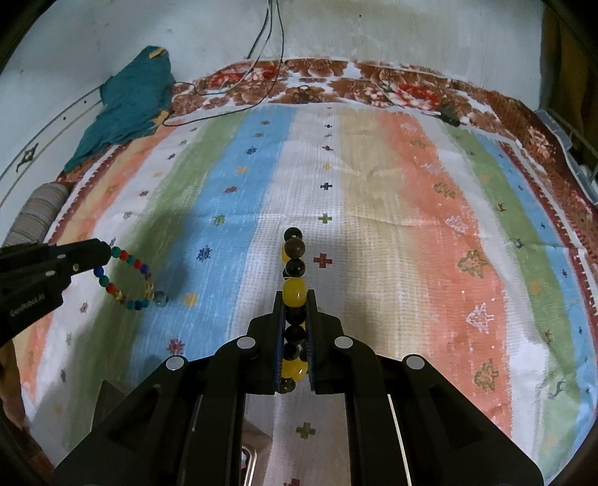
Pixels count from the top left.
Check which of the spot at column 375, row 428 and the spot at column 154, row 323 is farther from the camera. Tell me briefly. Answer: The spot at column 154, row 323, by depth.
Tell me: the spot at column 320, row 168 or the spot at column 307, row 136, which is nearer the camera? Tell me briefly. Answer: That's the spot at column 320, row 168.
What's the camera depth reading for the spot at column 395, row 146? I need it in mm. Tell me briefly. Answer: Roughly 383 mm from the viewpoint.
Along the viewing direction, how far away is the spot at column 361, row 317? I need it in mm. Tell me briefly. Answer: 206 mm, roughly.
